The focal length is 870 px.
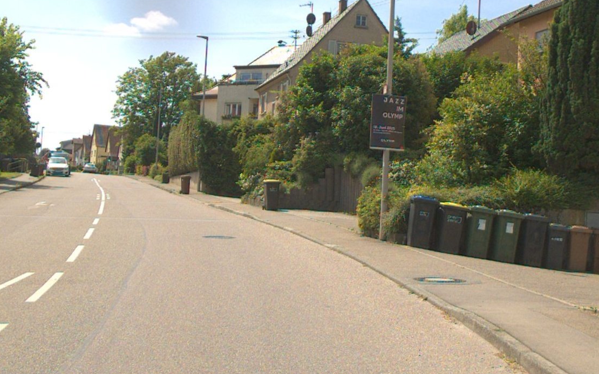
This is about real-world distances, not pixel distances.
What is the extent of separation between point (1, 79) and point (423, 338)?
1822 inches

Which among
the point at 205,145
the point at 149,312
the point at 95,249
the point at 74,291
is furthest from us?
the point at 205,145

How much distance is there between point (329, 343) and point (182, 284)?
475cm

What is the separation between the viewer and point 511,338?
314 inches

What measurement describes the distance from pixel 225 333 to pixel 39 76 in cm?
4652

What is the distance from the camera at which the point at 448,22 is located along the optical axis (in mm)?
64269

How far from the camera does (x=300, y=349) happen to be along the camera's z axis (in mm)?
8045

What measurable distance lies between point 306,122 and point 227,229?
11.3m

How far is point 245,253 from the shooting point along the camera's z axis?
17614 millimetres

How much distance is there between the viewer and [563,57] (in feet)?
64.0

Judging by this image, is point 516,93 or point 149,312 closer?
point 149,312

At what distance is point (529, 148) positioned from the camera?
845 inches

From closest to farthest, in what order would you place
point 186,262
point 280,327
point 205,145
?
point 280,327 → point 186,262 → point 205,145

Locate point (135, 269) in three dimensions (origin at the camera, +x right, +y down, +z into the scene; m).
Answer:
(-2.71, 1.31, 14.48)

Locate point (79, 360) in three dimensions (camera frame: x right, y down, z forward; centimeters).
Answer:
(-190, 143, 761)

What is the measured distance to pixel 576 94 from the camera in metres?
19.2

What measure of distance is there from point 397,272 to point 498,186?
6.72 metres

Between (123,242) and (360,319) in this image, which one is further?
(123,242)

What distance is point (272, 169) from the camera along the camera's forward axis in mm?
35940

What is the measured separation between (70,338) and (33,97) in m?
46.7

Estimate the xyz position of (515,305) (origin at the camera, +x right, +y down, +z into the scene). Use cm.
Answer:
(257, 135, 1037)

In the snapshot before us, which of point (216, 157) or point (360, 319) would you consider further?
point (216, 157)

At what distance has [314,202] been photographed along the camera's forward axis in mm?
33629
